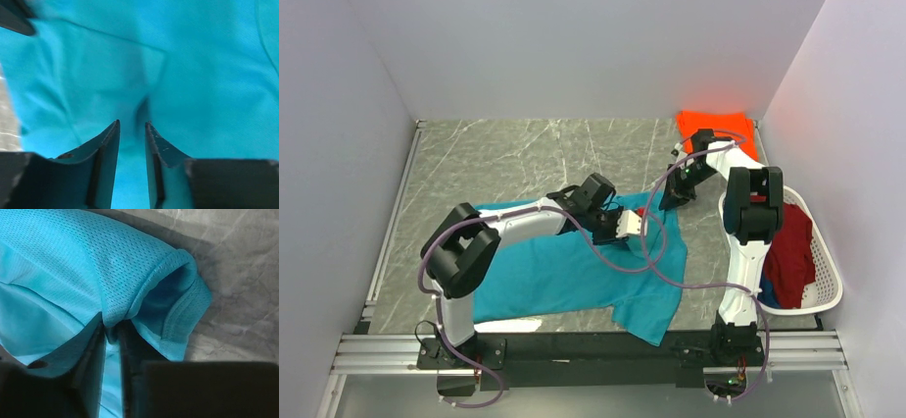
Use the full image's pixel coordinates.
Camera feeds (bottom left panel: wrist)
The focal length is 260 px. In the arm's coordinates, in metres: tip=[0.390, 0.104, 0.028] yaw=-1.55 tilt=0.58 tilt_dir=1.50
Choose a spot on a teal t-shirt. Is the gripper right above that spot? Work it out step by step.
Teal t-shirt: pixel (56, 248)
Going straight down, the gripper lands at: (123, 303)
Offset right in the image ≈ -0.031 m
Offset up in the image ≈ 0.039 m
Image right, in the arm's axes = (cos(yaw), sin(yaw)) = (cos(-1.55), sin(-1.55)) = (0.021, -1.000)
Image up, in the arm's axes = (-sin(yaw), cos(yaw)) = (1.000, 0.021)
Move = offset right × image right + offset up × image up = -0.031 × (0.021, -1.000) + 0.039 × (1.000, 0.021) = (0.038, 0.032) m
New position = tip + move = (0.390, 0.104) + (0.038, 0.032) = (0.428, 0.136) m
Distance to move = √(0.038² + 0.032²) = 0.050 m
Lined up (within 0.02 m)? 0.050 ≥ 0.02, so no
